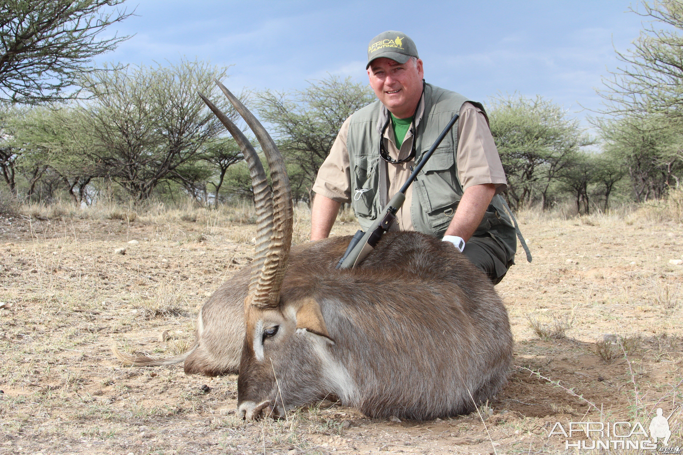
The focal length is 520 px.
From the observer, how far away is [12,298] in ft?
14.2

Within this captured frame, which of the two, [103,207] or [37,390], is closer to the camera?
[37,390]

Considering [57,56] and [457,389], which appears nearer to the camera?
[457,389]

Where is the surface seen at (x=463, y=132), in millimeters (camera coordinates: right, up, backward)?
(791, 615, -3365)

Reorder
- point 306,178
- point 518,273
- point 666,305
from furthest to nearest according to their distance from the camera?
point 306,178
point 518,273
point 666,305

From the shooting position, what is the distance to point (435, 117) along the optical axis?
11.4 feet

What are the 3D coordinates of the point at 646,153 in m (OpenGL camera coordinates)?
(12.16, 2.97, -20.70)

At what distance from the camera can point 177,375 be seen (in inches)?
119

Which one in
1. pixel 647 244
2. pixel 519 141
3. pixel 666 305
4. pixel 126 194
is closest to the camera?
pixel 666 305

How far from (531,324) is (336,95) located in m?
16.1

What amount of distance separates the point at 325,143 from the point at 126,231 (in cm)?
1157

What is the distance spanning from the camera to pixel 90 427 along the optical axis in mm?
2094

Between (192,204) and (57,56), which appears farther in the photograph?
(192,204)

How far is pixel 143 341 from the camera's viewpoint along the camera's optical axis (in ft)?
12.2

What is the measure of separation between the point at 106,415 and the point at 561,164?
24.4m

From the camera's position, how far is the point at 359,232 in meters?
3.00

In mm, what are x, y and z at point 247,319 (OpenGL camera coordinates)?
(-408, -400, -2262)

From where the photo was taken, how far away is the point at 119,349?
3441 mm

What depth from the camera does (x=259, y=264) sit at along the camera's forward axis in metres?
2.25

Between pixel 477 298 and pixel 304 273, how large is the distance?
0.89 m

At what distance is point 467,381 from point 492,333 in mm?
300

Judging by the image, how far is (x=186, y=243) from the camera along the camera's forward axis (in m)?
7.66

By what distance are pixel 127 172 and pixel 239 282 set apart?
13734mm
